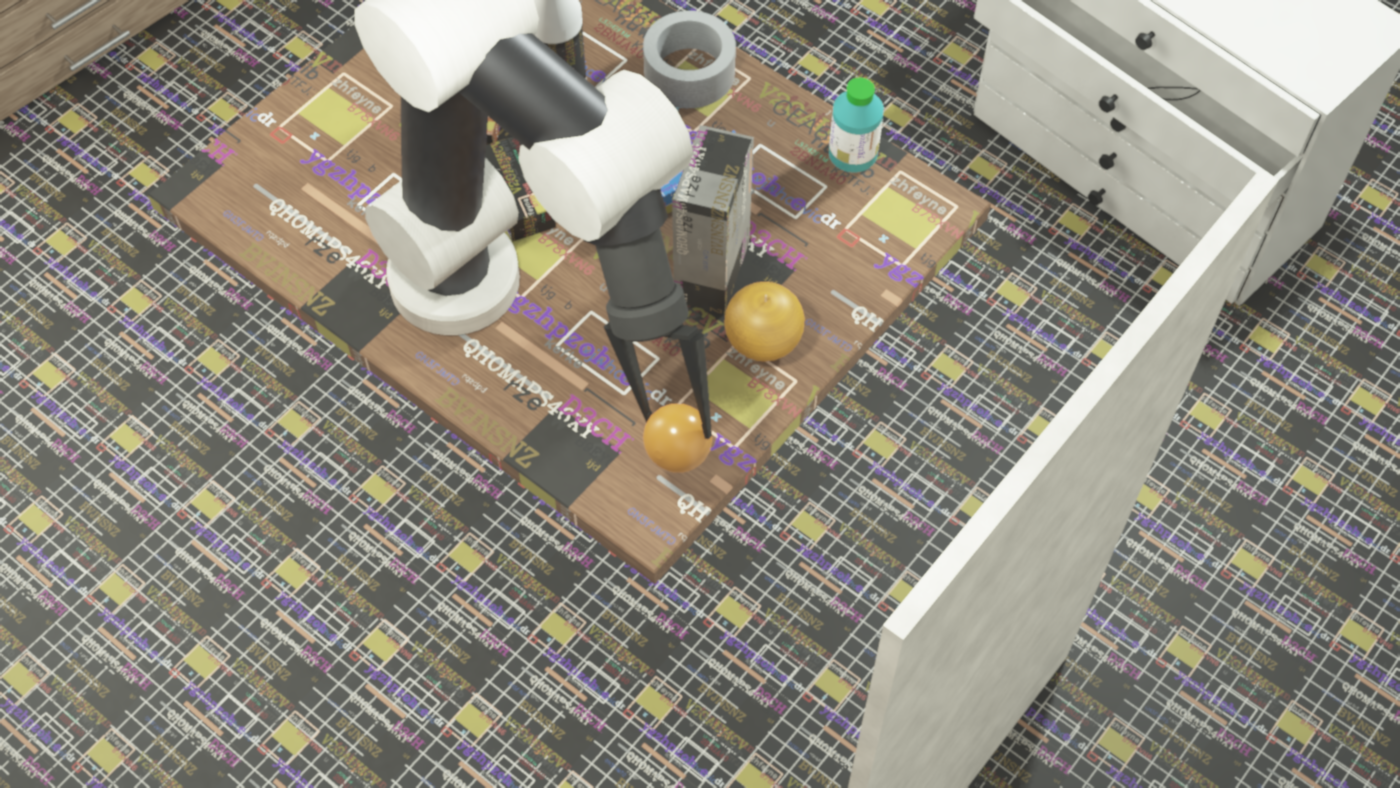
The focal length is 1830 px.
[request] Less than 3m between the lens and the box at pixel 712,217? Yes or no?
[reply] Yes
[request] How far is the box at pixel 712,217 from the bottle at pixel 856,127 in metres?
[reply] Approximately 0.26m
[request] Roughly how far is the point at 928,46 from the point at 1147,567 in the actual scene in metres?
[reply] Approximately 1.09m
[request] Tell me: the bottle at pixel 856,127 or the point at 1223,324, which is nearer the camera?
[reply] The bottle at pixel 856,127
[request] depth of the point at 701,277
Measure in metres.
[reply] Approximately 1.93m
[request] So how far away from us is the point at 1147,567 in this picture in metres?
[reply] Approximately 2.81m
